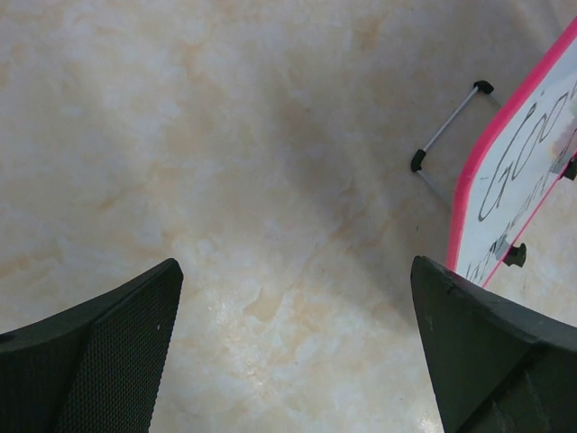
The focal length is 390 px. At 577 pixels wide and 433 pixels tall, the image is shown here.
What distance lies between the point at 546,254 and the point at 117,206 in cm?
50.6

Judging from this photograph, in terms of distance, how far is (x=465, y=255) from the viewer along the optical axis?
0.824 ft

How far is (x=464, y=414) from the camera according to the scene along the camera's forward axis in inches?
3.80

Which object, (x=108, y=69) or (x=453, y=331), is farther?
(x=108, y=69)

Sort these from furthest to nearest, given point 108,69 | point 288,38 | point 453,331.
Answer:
point 288,38
point 108,69
point 453,331

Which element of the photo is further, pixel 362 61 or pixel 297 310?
pixel 362 61

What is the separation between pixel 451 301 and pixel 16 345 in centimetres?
10.2

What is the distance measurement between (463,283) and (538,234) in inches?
17.92

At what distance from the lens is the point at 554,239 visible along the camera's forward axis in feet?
1.622

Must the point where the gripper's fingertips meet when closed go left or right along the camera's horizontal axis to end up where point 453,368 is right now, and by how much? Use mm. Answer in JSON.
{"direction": "right", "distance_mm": 42}

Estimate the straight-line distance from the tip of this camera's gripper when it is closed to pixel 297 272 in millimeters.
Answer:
241

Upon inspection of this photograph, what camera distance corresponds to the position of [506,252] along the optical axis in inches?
16.48

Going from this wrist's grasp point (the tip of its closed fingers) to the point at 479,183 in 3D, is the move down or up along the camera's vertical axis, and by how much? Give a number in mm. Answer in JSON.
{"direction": "up", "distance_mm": 35}

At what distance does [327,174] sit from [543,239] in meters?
0.307

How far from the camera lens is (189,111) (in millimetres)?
366

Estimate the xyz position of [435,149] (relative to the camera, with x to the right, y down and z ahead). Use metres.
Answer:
(0.171, -0.078, 0.446)

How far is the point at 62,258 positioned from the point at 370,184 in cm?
29.9

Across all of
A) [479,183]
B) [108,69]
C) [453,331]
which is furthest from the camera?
[108,69]

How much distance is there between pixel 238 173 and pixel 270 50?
5.14 inches

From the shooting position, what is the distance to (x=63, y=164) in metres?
0.332

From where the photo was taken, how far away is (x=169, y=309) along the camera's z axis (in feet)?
0.441

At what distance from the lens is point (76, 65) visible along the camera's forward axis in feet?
1.114

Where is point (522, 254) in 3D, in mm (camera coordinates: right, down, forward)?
(261, 43, 426)

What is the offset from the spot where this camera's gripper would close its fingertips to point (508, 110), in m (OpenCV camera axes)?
(0.095, -0.066, 0.021)

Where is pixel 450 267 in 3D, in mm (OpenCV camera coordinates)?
(101, 32, 241)

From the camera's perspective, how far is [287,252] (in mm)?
386

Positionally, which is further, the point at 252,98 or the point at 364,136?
the point at 364,136
